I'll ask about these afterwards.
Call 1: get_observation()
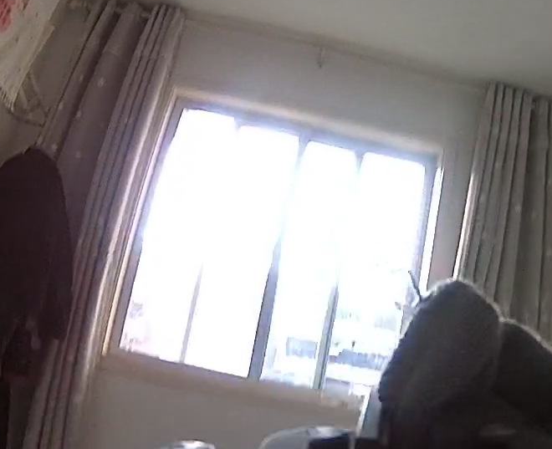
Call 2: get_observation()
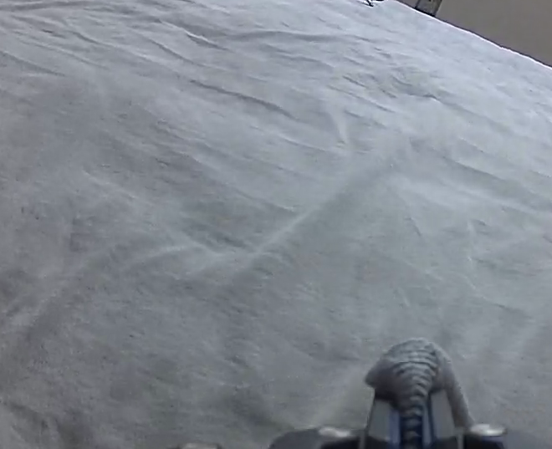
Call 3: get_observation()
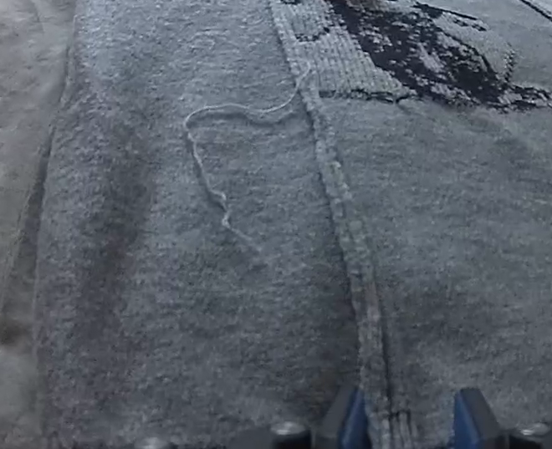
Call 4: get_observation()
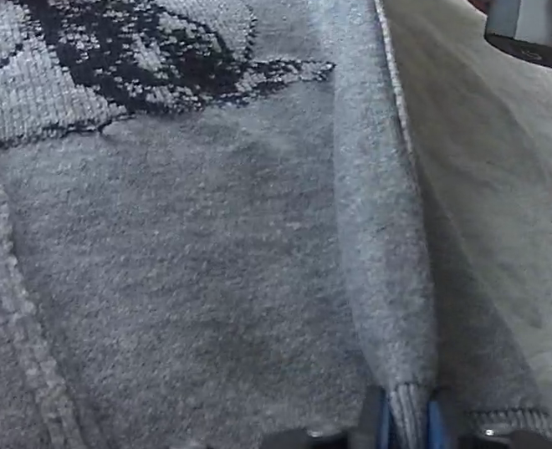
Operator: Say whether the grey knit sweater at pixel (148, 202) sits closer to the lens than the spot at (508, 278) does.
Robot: yep
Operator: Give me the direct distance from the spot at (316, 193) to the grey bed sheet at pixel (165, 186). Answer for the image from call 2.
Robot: Around 0.4 ft.
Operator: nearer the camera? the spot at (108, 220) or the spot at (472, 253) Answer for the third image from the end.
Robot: Pretty sure it's the spot at (108, 220).
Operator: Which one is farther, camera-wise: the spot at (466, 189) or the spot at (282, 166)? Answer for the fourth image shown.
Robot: Looks like the spot at (466, 189).
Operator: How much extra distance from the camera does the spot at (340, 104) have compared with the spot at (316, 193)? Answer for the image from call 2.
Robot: Estimated 0.6 ft.
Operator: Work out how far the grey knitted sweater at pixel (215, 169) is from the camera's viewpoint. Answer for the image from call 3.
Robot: It's 0.7 ft away.
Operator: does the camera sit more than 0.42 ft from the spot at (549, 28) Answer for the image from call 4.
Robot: yep
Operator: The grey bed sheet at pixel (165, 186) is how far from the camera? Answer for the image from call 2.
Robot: About 1.4 ft from the camera.
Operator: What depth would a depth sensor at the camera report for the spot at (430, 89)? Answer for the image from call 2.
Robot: Maybe 2.5 ft.
